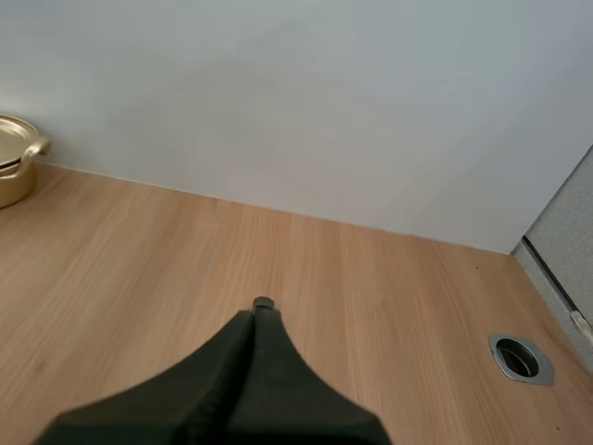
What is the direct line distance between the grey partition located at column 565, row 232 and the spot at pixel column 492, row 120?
roughly 0.218 m
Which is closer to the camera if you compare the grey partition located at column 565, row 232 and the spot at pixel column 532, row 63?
the spot at pixel column 532, row 63
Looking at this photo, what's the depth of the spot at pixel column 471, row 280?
roughly 0.577 m
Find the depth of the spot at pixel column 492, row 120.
roughly 0.509 m
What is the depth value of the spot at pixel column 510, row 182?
roughly 0.568 m
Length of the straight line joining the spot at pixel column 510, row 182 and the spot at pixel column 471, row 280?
roughly 0.169 m
